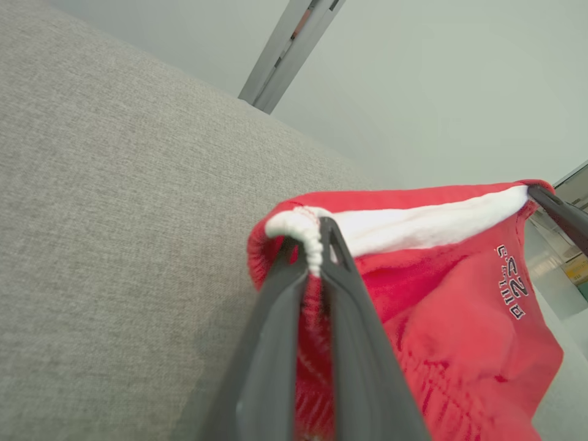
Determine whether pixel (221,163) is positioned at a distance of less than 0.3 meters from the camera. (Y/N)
Y
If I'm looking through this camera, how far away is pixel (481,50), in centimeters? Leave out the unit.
58.3
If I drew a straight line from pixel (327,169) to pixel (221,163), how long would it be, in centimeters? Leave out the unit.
12.9
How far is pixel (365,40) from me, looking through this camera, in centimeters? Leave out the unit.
54.1
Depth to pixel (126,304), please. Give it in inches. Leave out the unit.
4.6
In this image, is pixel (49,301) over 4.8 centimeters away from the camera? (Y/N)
Y
